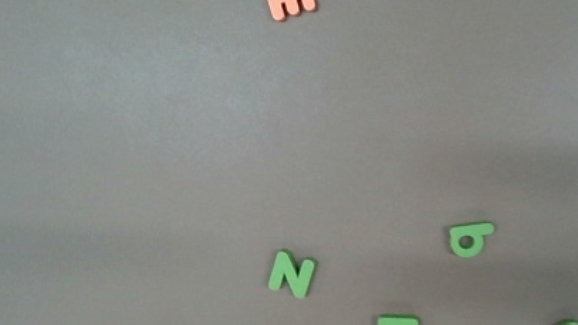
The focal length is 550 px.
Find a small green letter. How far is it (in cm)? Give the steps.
Pixel: (286, 269)
Edges: (273, 268), (311, 279)
Apparent span = sqrt((311 - 273)**2 + (279 - 268)**2) = 40 px
Real span ~ 3.0 cm
Depth = focal length * real span / apparent span = 550 * 3.0 / 40 = 41.2 cm
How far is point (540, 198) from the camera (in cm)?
41.2
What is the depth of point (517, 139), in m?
0.406
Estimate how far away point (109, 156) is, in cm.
41.4
